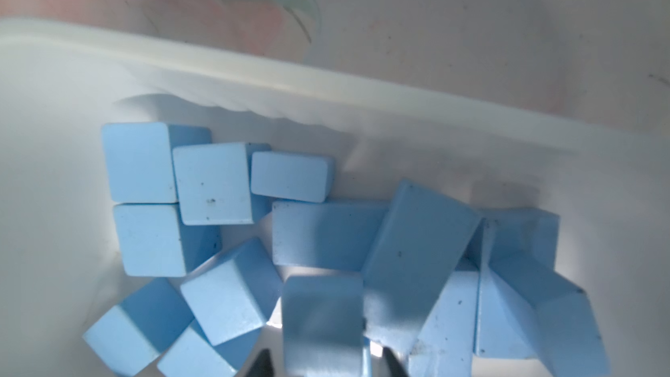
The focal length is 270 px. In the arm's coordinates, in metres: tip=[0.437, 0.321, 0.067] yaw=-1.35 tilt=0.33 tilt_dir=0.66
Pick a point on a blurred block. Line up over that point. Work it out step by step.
Blurred block: at (322, 323)
Where the gripper would land: (324, 344)
Gap right in the image ≈ 0.000 m
Gap up in the image ≈ 0.007 m
Image right, in the arm's axes = (cos(yaw), sin(yaw)) = (cos(-1.35), sin(-1.35)) = (0.219, -0.976)
Image up, in the arm's axes = (-sin(yaw), cos(yaw)) = (0.976, 0.219)
Move = gap right × image right + gap up × image up = 0.000 × (0.219, -0.976) + 0.007 × (0.976, 0.219) = (0.007, 0.002) m
Goal = tip + move = (0.437, 0.321) + (0.007, 0.002) = (0.444, 0.323) m
Distance to move = √(0.007² + 0.002²) = 0.007 m
Lined up before moving (within 0.02 m)? 0.007 < 0.02, so yes
